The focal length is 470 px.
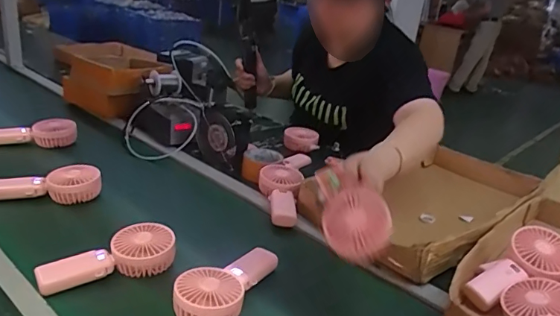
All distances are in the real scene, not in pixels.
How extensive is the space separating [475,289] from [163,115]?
73.0 cm

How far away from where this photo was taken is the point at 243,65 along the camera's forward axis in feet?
4.212

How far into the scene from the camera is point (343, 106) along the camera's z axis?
1.136 metres

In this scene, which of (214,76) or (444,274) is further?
(214,76)

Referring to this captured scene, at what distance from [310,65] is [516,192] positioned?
57.7 centimetres

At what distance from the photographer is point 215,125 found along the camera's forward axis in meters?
1.021

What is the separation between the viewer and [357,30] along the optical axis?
1.119 m

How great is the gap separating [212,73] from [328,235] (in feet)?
2.207

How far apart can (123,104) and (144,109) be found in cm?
16.4

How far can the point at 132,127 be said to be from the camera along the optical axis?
1048 mm

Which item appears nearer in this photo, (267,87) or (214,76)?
(214,76)

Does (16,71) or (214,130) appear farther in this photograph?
(16,71)

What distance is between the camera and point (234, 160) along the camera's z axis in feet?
3.428

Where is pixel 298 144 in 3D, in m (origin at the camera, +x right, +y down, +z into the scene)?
(0.048, -0.033, 1.173)

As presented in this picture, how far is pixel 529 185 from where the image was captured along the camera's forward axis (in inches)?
40.06

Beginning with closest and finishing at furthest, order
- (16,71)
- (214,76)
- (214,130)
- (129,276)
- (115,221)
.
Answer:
(129,276) < (115,221) < (214,130) < (214,76) < (16,71)

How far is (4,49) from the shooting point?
4.217 ft

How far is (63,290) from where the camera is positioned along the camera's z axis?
0.605 meters

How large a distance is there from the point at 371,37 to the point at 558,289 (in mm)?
690

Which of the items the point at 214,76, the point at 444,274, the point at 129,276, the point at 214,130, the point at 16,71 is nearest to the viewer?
the point at 129,276

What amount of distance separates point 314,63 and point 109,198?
0.622 meters

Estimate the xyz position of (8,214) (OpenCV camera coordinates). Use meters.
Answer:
(-0.444, 0.092, 0.763)

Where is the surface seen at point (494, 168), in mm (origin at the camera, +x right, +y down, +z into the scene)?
(494, 23, 1071)
